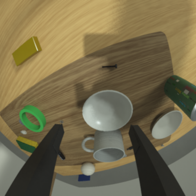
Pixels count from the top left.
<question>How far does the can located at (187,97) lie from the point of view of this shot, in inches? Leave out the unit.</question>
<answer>5.6</answer>
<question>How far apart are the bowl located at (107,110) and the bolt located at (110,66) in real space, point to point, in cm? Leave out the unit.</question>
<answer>11.5</answer>
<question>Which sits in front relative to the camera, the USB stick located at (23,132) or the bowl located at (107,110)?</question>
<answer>bowl</answer>
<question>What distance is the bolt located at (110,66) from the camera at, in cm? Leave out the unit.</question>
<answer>20.6</answer>
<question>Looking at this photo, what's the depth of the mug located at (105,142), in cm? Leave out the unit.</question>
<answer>23.8</answer>
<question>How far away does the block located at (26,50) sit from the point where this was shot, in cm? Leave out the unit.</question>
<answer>17.3</answer>
